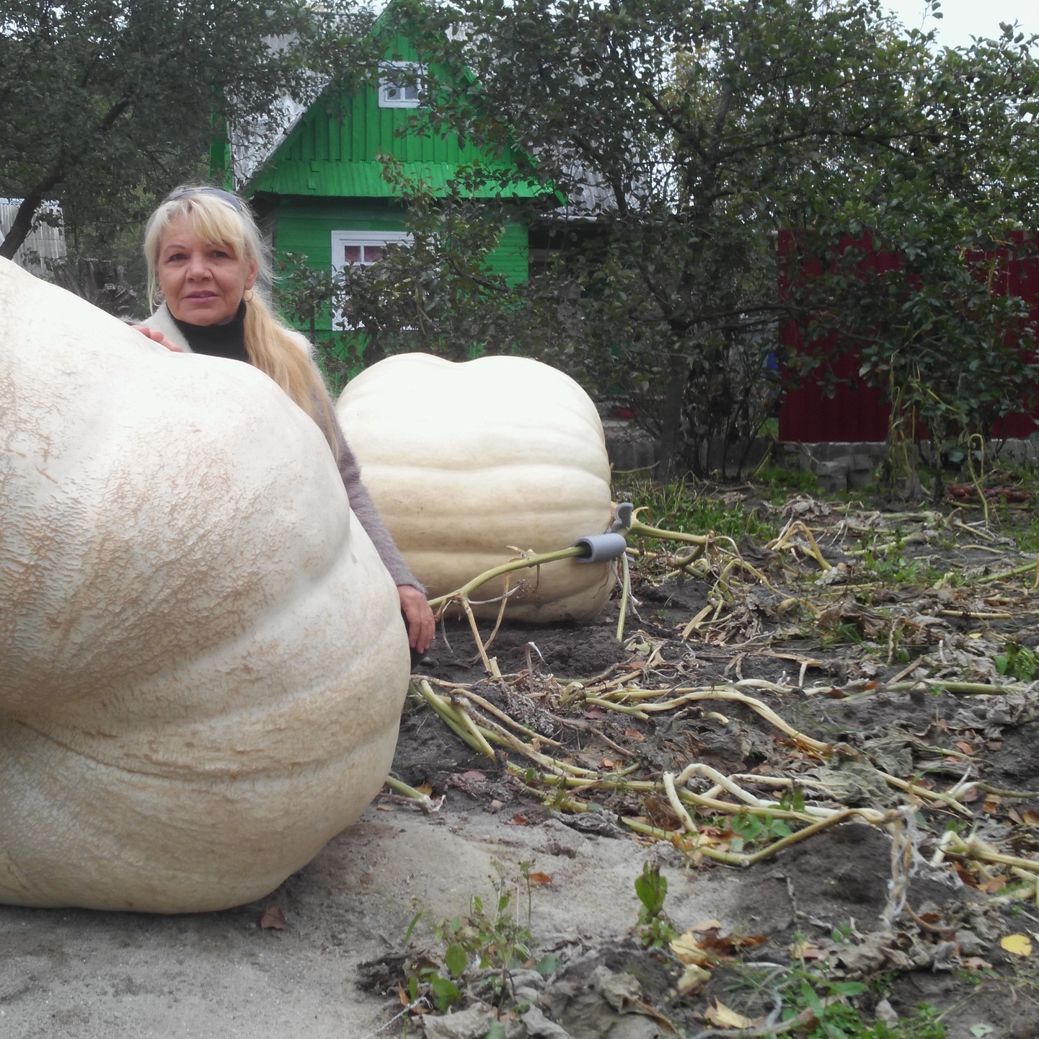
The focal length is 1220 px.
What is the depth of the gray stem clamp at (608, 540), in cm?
365.8
